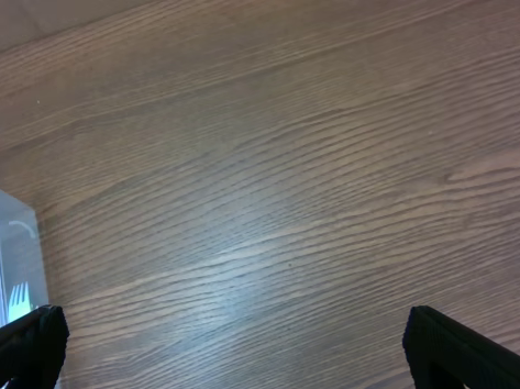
how far is the light blue fork in front of gripper along the direction its pointing

Roughly 18.7 cm.

On which side, left or right, of the fingers is the light blue fork?

Left.

